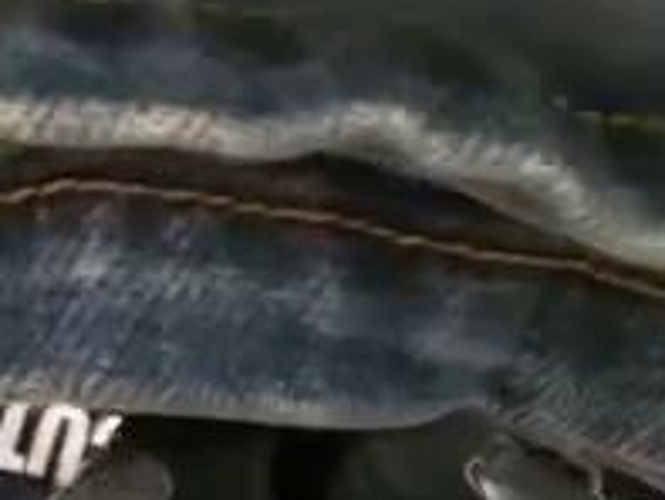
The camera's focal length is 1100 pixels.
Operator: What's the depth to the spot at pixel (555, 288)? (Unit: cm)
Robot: 9.8 centimeters
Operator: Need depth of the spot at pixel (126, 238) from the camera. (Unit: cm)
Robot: 8.3 centimeters
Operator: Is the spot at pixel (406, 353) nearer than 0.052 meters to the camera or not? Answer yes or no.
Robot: no
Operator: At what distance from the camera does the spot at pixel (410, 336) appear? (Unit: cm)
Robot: 9.0 centimeters
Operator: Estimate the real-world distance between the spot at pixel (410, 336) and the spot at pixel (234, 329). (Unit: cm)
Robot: 1.5 centimeters
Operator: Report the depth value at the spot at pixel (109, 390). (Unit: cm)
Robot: 8.0 centimeters
